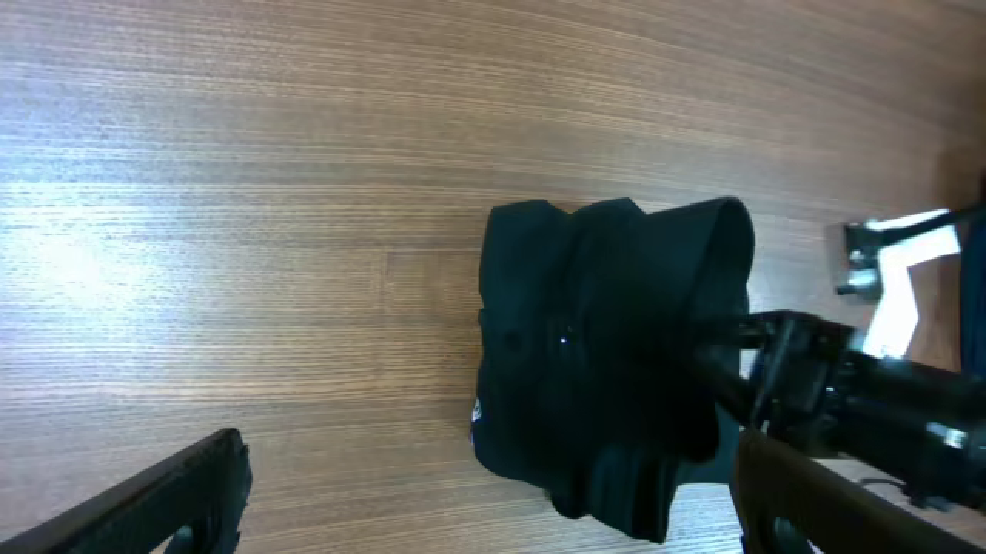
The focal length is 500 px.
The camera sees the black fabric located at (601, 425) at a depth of 332mm.
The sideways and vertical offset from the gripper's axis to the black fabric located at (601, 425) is 71mm right and 162mm down.
